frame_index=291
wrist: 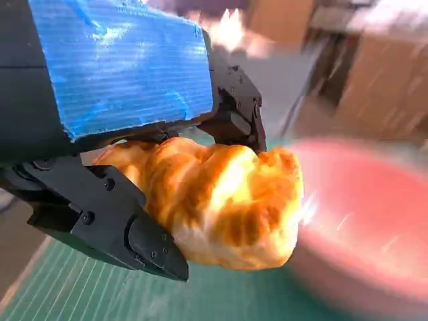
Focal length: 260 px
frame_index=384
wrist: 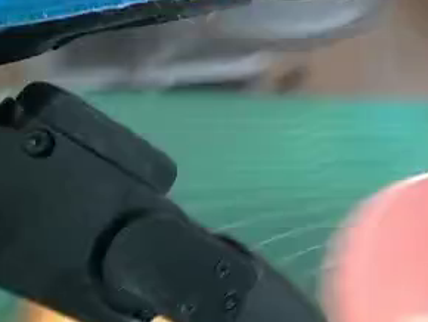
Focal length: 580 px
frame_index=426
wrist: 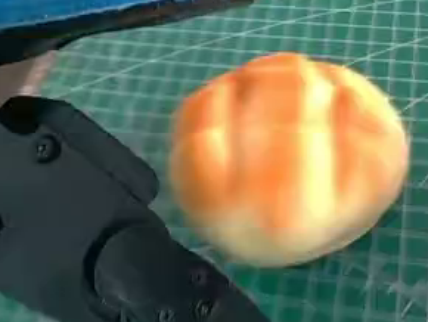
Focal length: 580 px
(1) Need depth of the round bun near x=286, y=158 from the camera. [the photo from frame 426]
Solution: 6.6 in.
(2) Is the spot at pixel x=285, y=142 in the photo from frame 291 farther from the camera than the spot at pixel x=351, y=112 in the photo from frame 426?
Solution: Yes.
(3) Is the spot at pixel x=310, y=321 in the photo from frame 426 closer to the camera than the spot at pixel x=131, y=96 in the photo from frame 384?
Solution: Yes.
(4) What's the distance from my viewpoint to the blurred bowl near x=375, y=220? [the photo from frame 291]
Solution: 11.7 in.
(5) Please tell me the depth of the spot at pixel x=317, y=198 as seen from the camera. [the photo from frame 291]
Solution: 12.6 in.
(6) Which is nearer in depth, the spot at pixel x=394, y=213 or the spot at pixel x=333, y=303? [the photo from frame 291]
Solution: The spot at pixel x=333, y=303.
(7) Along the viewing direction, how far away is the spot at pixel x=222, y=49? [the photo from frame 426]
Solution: 10.1 in.
